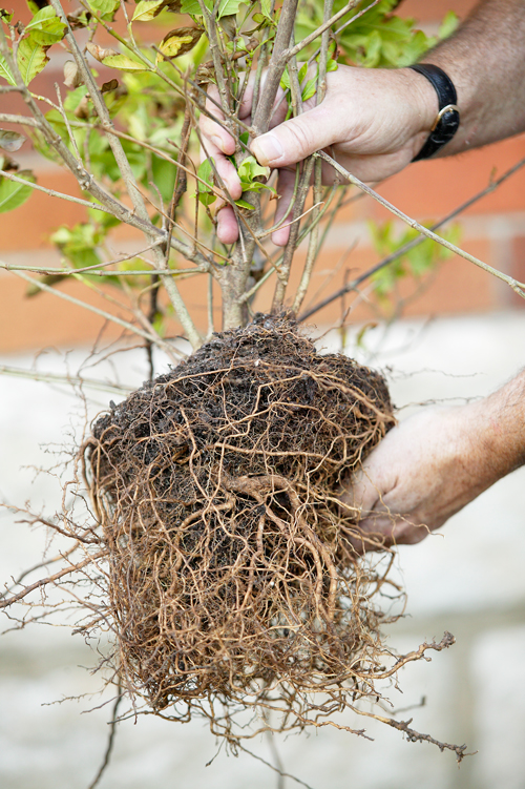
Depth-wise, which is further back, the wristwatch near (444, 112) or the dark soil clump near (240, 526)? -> wristwatch
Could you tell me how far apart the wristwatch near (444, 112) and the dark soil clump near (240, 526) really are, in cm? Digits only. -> 35.1
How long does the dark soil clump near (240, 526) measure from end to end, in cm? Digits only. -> 26.1
